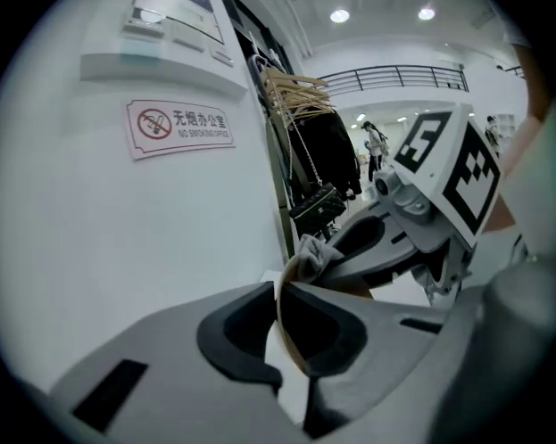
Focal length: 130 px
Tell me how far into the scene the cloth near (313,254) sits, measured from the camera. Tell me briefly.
Its depth is about 121 mm.

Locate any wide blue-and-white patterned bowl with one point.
The camera can't see the wide blue-and-white patterned bowl from here.

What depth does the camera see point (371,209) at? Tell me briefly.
It's 135 mm away.

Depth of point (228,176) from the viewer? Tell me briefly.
Around 310 mm.

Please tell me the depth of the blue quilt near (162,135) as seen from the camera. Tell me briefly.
I can't spot any blue quilt.

